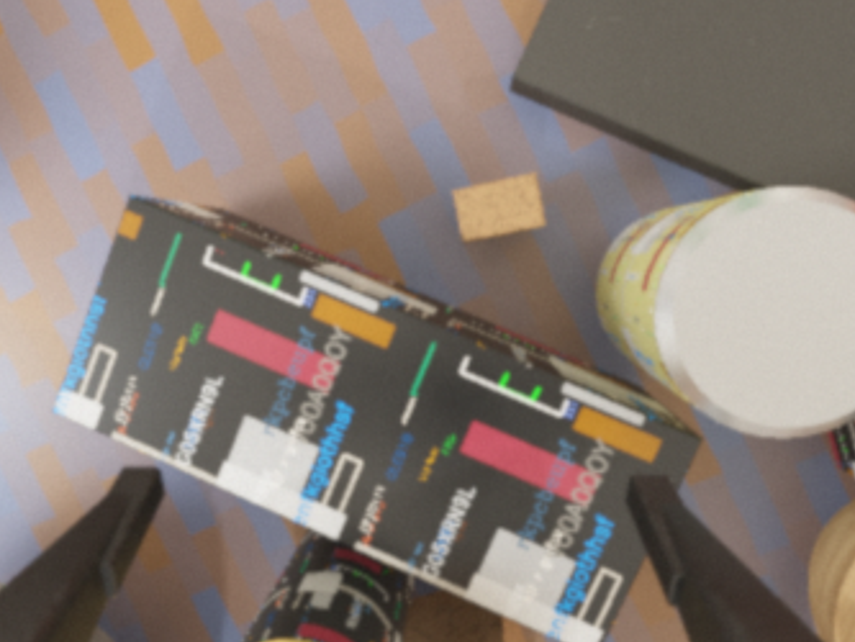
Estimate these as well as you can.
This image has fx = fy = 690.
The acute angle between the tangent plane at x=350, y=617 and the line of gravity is 0 degrees.
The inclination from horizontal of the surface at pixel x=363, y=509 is 0 degrees.
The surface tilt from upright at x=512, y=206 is 90 degrees.
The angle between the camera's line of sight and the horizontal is 83 degrees.
